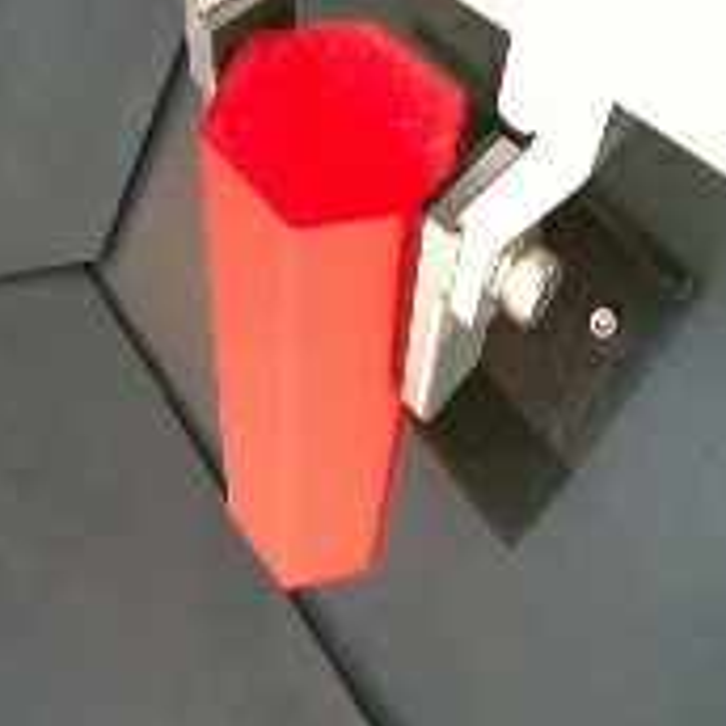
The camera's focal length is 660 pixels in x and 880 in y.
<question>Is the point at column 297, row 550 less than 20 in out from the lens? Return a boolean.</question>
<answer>true</answer>
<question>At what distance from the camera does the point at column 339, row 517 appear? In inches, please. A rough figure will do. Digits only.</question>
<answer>6</answer>
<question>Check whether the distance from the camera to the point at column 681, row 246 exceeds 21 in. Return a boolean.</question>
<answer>false</answer>
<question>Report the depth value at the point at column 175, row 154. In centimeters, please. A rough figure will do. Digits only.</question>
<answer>41</answer>
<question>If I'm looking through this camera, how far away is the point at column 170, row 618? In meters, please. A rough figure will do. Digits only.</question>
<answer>0.36</answer>
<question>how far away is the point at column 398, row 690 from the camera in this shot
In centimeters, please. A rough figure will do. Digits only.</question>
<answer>35</answer>
